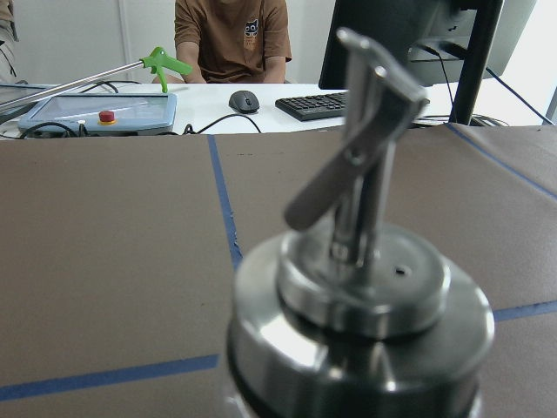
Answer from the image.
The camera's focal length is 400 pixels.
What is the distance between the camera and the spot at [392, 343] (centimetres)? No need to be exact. 15 centimetres.
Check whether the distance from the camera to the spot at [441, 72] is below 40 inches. Yes.
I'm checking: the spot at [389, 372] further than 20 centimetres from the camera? No.
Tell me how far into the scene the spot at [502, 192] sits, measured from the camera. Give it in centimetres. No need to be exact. 50 centimetres.
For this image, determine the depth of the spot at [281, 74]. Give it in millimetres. 1639 millimetres.
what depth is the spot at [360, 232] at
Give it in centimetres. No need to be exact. 16 centimetres.
